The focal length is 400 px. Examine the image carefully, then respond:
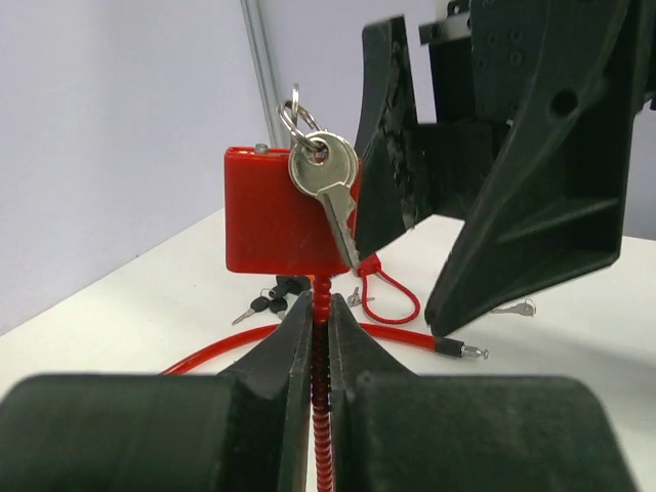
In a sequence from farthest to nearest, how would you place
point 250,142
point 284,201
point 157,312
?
point 250,142
point 157,312
point 284,201

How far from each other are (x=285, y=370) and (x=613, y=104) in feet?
0.419

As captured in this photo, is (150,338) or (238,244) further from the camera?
(150,338)

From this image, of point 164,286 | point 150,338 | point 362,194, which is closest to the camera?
point 362,194

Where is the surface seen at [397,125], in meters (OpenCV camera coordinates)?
(0.031, -0.059, 0.185)

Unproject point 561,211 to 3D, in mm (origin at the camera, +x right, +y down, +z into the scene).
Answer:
(80, -14, 136)

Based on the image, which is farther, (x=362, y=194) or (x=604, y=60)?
(x=362, y=194)

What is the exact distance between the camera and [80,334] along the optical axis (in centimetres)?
49.9

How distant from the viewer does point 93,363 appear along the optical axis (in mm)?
450

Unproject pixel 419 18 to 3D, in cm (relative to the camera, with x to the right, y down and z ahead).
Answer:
(13.4, -34.9, 59.2)

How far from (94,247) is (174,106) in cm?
26.0

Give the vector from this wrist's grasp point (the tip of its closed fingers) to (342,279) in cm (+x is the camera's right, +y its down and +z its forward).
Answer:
(2.0, 1.8, 37.5)

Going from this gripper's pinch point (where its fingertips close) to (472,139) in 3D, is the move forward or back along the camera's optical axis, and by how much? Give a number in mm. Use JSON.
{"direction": "forward", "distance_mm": 28}

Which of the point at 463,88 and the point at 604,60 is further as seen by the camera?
the point at 463,88

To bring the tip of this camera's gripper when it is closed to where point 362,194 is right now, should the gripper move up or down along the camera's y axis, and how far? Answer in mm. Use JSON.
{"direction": "up", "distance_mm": 44}

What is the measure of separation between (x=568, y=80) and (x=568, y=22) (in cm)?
1.6

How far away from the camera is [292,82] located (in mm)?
777

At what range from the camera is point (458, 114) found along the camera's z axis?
189 millimetres

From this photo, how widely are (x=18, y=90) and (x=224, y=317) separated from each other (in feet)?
1.228

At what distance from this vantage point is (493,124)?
0.167 m

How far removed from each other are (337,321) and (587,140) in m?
0.104

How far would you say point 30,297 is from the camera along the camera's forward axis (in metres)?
0.538

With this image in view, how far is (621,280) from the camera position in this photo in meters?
0.446

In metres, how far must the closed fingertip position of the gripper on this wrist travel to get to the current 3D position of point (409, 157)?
0.090

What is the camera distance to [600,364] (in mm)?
357

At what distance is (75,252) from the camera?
57.5cm

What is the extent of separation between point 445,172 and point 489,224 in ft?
0.264
